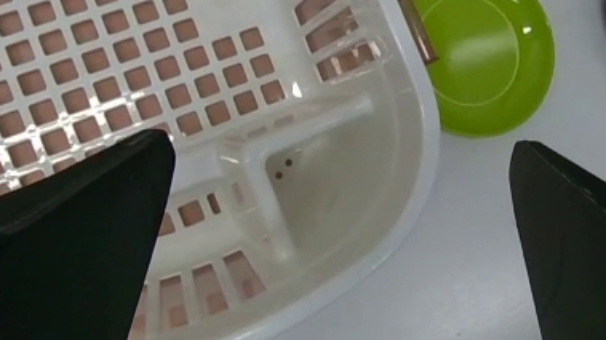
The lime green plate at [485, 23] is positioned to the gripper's right.
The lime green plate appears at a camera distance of 540 millimetres.
